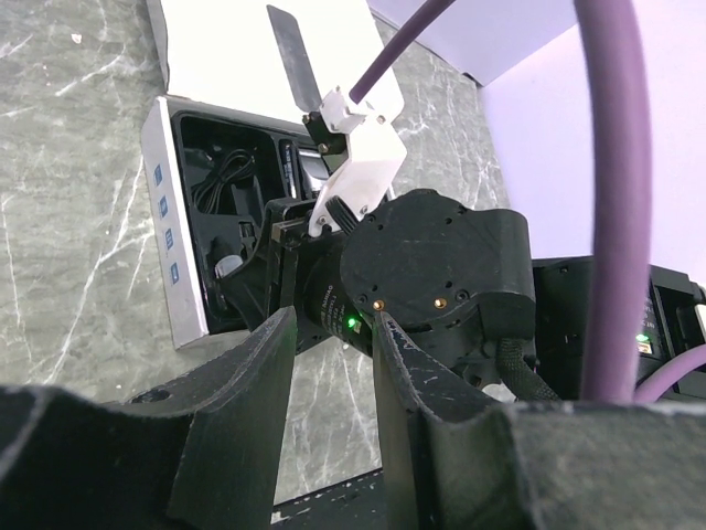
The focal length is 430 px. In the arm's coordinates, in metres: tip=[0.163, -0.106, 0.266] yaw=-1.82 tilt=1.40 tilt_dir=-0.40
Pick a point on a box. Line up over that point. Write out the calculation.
Box: at (250, 65)
Spot straight below the gripper: (116, 400)
Error right in the picture ≈ 0.031 m
Error up in the picture ≈ 0.331 m
Picture right, in the arm's axes = (cos(yaw), sin(yaw)) = (cos(-1.82), sin(-1.82)) = (-0.247, -0.969)
Picture up, in the arm's axes = (-sin(yaw), cos(yaw)) = (0.969, -0.247)
Move = error right · picture right + error up · picture up = 0.031 · (-0.247, -0.969) + 0.331 · (0.969, -0.247) = (0.313, -0.112) m
New position = tip + move = (0.163, -0.106) + (0.313, -0.112) = (0.476, -0.218) m
Length of the move = √(0.313² + (-0.112)²) = 0.332 m
Lined up already (within 0.02 m)? 0.332 ≥ 0.02, so no
